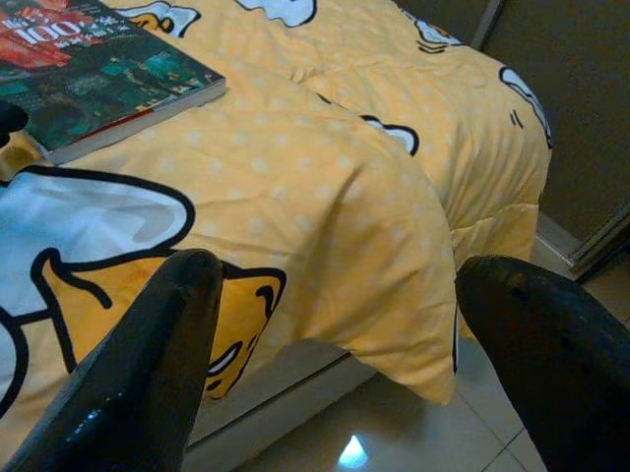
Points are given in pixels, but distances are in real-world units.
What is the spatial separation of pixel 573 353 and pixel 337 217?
0.797 ft

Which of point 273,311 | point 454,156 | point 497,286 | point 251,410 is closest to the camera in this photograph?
point 497,286

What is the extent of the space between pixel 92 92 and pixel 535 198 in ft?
1.791

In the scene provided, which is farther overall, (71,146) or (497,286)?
(71,146)

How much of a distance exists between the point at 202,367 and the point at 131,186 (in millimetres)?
213

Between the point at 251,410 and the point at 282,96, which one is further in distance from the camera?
the point at 251,410

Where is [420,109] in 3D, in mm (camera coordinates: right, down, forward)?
(117, -138, 429)

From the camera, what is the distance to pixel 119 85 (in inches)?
11.62

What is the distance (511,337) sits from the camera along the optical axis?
81mm

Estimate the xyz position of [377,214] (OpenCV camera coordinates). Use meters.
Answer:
(0.051, -0.017, 0.314)

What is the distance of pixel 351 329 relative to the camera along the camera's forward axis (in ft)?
1.211

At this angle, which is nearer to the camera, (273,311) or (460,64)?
(273,311)

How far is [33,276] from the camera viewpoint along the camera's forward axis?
0.771 feet

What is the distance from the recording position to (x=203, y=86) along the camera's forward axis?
31.0cm

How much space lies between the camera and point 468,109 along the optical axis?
17.69 inches

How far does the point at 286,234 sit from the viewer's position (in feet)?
0.922

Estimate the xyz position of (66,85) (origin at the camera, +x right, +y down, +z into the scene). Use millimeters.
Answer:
(-180, -110, 286)

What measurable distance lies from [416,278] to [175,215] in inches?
7.88

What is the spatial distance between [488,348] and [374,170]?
233mm

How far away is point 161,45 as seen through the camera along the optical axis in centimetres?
34.1

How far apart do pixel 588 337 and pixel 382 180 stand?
259mm

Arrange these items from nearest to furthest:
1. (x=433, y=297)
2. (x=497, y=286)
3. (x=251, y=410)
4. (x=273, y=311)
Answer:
(x=497, y=286) < (x=273, y=311) < (x=433, y=297) < (x=251, y=410)

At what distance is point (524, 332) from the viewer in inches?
3.01
